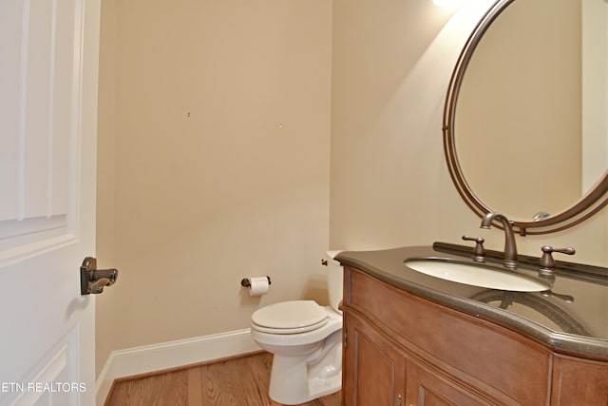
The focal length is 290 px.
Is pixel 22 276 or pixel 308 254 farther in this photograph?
pixel 308 254

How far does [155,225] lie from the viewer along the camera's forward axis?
1868 mm

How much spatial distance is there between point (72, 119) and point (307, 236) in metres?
1.88

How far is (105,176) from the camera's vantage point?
157 cm

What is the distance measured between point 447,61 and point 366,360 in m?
1.32

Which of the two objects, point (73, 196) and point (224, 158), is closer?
point (73, 196)

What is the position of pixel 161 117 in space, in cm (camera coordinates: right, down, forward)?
(-93, -56, 188)

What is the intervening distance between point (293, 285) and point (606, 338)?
195cm

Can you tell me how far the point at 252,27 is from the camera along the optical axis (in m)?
2.11

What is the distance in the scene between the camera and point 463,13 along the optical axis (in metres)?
1.27

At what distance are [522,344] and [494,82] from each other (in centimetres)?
103

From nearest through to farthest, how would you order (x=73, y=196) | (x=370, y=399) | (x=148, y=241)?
1. (x=73, y=196)
2. (x=370, y=399)
3. (x=148, y=241)

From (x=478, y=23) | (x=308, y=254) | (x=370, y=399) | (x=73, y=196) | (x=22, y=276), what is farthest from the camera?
(x=308, y=254)

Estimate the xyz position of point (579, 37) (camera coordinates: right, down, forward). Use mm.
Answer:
(869, -521, 905)

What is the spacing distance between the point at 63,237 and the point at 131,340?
5.43 ft

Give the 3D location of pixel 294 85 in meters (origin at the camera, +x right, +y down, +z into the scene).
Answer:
(-0.07, -0.93, 2.27)

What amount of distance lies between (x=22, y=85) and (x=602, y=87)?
4.46ft

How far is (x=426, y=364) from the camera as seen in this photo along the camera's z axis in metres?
0.70

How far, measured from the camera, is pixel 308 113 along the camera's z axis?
2316 millimetres

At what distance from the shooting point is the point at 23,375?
1.30 feet

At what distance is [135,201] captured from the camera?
71.4 inches

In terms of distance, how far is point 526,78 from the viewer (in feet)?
3.40

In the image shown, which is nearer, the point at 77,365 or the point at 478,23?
the point at 77,365
